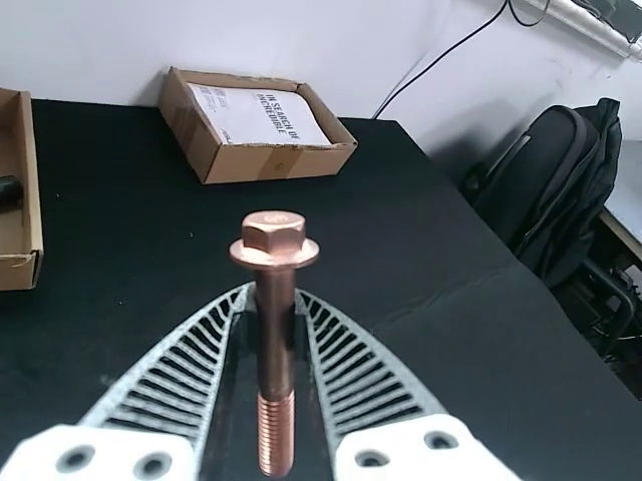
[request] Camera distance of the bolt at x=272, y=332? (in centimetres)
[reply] About 12.8 centimetres from the camera.
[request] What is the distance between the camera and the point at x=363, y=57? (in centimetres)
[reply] Roughly 79.3 centimetres.
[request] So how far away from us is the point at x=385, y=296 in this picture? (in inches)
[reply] About 22.2 inches.
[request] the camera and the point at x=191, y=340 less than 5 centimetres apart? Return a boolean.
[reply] false
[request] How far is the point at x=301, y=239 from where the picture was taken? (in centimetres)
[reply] 12.4 centimetres, roughly.
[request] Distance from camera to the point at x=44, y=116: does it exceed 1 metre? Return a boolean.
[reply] false
